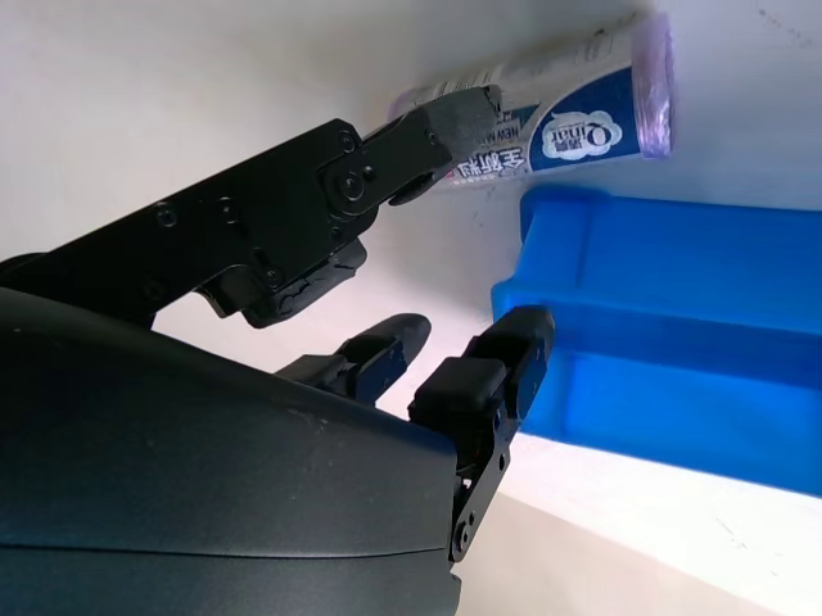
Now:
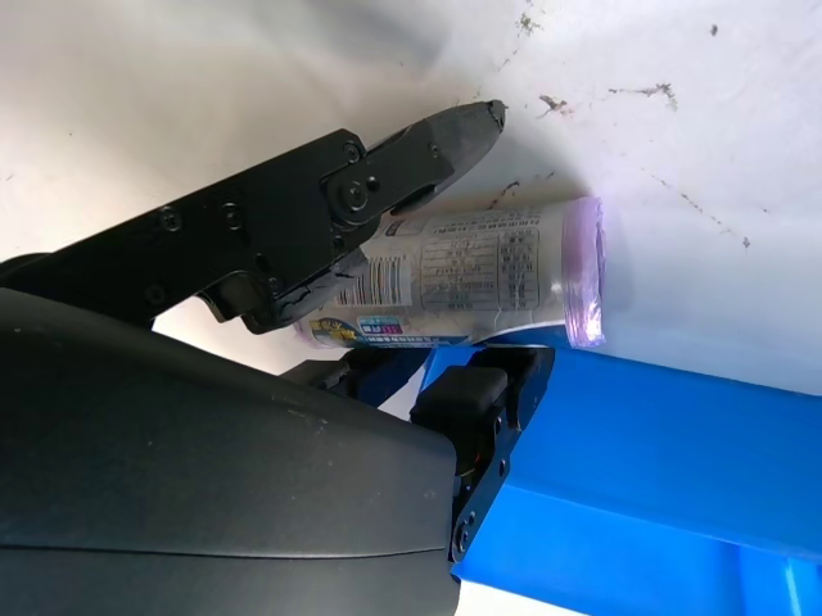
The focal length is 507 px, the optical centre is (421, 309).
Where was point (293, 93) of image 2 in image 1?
out of view
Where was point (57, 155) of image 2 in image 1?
[198, 71]
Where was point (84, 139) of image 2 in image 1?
[219, 50]
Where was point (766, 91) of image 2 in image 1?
out of view
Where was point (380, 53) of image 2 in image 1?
out of view
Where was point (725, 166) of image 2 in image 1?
out of view
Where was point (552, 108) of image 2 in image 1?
out of view
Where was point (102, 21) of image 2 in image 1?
out of view
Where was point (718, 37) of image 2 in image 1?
out of view
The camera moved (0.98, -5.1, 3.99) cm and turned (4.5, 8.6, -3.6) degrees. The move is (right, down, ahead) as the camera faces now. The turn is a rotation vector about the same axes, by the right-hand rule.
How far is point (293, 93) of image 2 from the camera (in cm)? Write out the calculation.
Same point in image 1: out of view, so can't triangulate
Depth by eye ≈ 17.9 cm
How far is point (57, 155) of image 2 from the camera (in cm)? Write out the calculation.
Same point in image 1: (198, 71)
Lens distortion: small
With the camera's turn undone = (198, 71) rotated by (-4.5, -8.6, 3.6) degrees = (126, 85)
Parallax in y = 85 − 155 = -70 px
Pixels from centre = 85 − 309 = -224 px
Depth = (focal length × move down − pixels from centre × move ahead) ÷ parallax = (507 × (-5.1) − (-224) × 3.99) ÷ (-70) = (-2585.7 − (-893.76)) ÷ (-70) = -1691.94 ÷ (-70) = 24.2 cm
